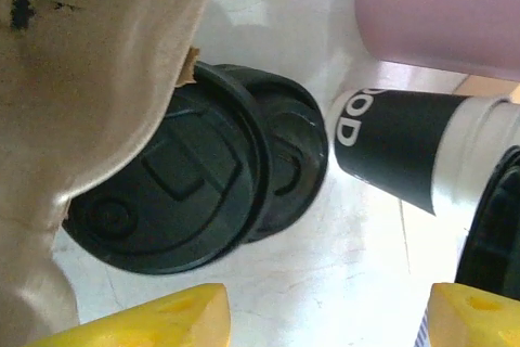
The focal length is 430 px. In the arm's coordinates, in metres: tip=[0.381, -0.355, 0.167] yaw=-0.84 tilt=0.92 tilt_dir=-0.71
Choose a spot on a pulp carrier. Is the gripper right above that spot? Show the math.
Pulp carrier: pixel (81, 47)
Going straight down, the gripper lands at: (98, 186)
Offset right in the image ≈ -0.006 m
Offset up in the image ≈ 0.051 m
Image right, in the arm's axes = (cos(yaw), sin(yaw)) = (cos(-0.84), sin(-0.84)) = (0.667, -0.745)
Image up, in the arm's axes = (-sin(yaw), cos(yaw)) = (0.745, 0.667)
Move = offset right * image right + offset up * image up = -0.006 * (0.667, -0.745) + 0.051 * (0.745, 0.667) = (0.034, 0.038) m
New position = tip + move = (0.381, -0.355) + (0.034, 0.038) = (0.415, -0.317) m
Distance to move = sqrt(0.034^2 + 0.038^2) = 0.051 m
Lined up (within 0.02 m)? 0.051 >= 0.02, so no
